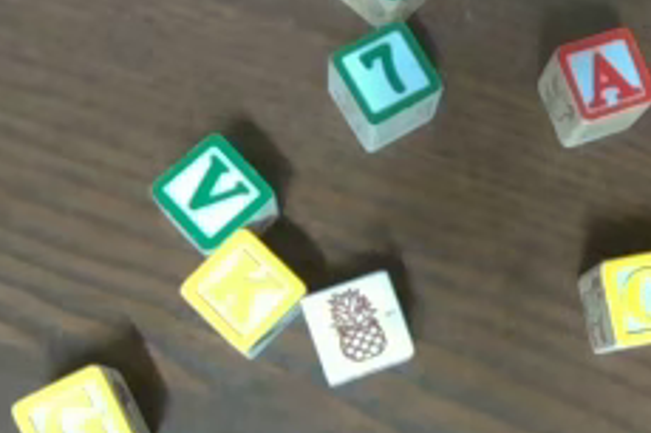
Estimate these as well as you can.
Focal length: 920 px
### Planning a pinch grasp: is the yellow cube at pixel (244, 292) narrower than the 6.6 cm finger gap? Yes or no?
Yes

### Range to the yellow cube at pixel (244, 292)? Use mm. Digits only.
300

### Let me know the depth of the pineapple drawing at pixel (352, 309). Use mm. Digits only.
302

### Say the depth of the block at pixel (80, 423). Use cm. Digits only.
28.9

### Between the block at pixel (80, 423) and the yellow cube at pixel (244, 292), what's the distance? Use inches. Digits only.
2.6

